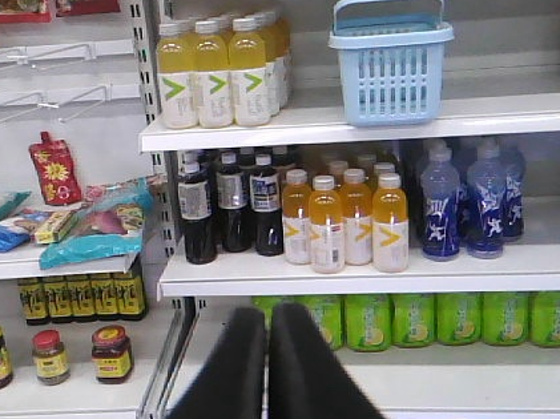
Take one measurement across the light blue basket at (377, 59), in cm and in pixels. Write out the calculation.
Actual size: about 16.3 cm
Edge pixels: (340, 63), (443, 54)
Size in pixels = sqrt((443 - 340)^2 + (63 - 54)^2) = 103 px
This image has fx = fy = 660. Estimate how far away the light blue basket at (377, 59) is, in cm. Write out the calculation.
Distance from the camera = focal length * actual size / size in pixels = 660 * 16.3 / 103 = 104.4 cm
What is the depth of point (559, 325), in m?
1.38
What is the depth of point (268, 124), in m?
1.17
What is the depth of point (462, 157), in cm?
126.3
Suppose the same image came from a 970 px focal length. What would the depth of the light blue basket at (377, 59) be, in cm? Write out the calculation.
Distance from the camera = focal length * actual size / size in pixels = 970 * 16.3 / 103 = 153.5 cm
